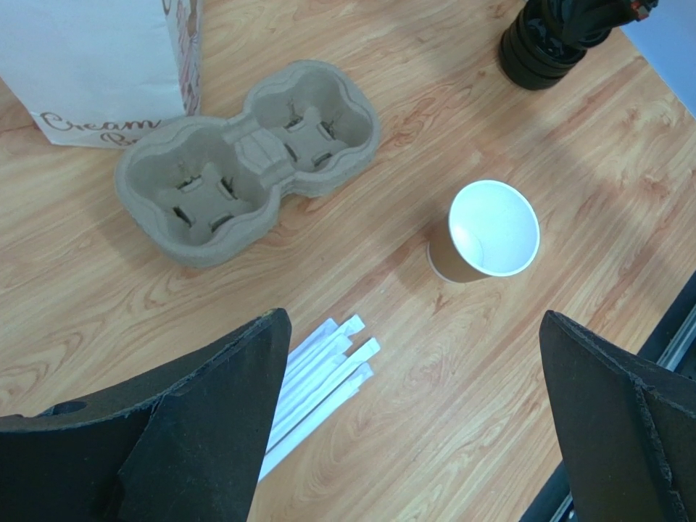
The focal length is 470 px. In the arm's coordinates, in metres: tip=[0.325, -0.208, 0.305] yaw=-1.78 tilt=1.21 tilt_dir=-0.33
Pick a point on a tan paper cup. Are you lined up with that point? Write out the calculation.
Tan paper cup: pixel (486, 230)
Going straight down, the gripper lands at: (314, 385)
Offset right in the picture ≈ 0.158 m
Offset up in the picture ≈ 0.156 m
Picture right, in the arm's axes = (cos(yaw), sin(yaw)) = (cos(-1.78), sin(-1.78)) = (-0.208, -0.978)
Picture up, in the arm's axes = (-sin(yaw), cos(yaw)) = (0.978, -0.208)
Move = offset right · picture right + offset up · picture up = 0.158 · (-0.208, -0.978) + 0.156 · (0.978, -0.208) = (0.120, -0.187) m
New position = tip + move = (0.325, -0.208) + (0.120, -0.187) = (0.445, -0.395) m
Length of the move = √(0.120² + (-0.187)²) = 0.222 m
Lined up (within 0.02 m)? 0.222 ≥ 0.02, so no
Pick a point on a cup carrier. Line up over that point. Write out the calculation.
Cup carrier: pixel (246, 158)
Going straight down, the gripper lands at: (314, 385)
Offset right in the picture ≈ -0.075 m
Offset up in the picture ≈ 0.170 m
Picture right, in the arm's axes = (cos(yaw), sin(yaw)) = (cos(-1.78), sin(-1.78)) = (-0.208, -0.978)
Picture up, in the arm's axes = (-sin(yaw), cos(yaw)) = (0.978, -0.208)
Move = offset right · picture right + offset up · picture up = -0.075 · (-0.208, -0.978) + 0.170 · (0.978, -0.208) = (0.182, 0.038) m
New position = tip + move = (0.325, -0.208) + (0.182, 0.038) = (0.507, -0.170) m
Length of the move = √(0.182² + 0.038²) = 0.186 m
Already lined up (within 0.02 m)? 0.186 ≥ 0.02, so no
